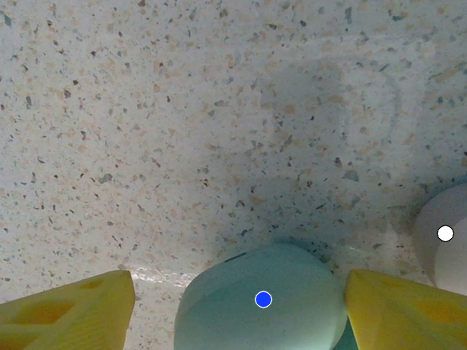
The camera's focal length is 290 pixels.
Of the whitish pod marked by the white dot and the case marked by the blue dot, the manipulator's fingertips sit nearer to the case.
